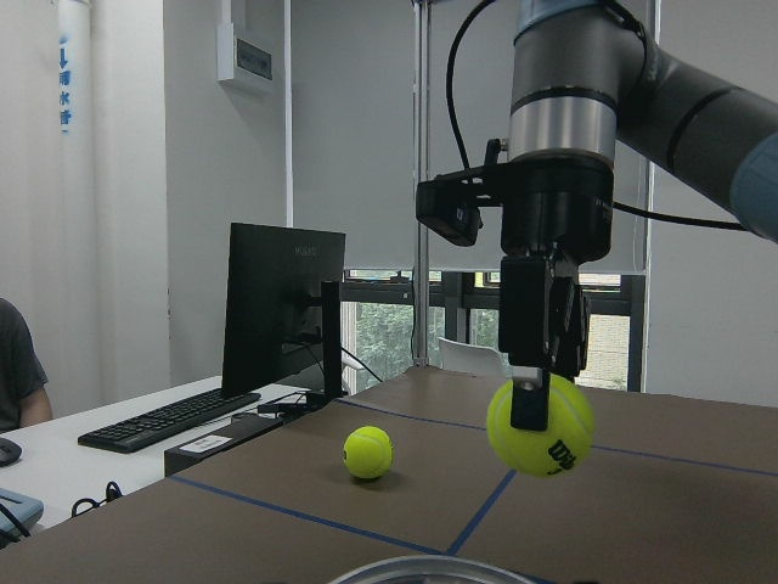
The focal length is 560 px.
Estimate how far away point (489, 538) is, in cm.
59.4
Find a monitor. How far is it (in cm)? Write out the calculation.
Location: (282, 323)
Edges: (281, 380), (290, 227)
Size in pixels = sqrt((290 - 281)^2 + (380 - 227)^2) = 153 px
Actual size: about 31.5 cm
Distance from the camera = focal length * actual size / size in pixels = 560 * 31.5 / 153 = 115.3 cm
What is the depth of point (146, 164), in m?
2.199
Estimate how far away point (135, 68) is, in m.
2.179
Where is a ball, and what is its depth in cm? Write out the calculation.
Location: (550, 453)
Edges: (489, 436), (593, 418)
Size in pixels = sqrt((593 - 489)^2 + (436 - 418)^2) = 106 px
Actual size: about 6.9 cm
Distance from the camera = focal length * actual size / size in pixels = 560 * 6.9 / 106 = 36.5 cm
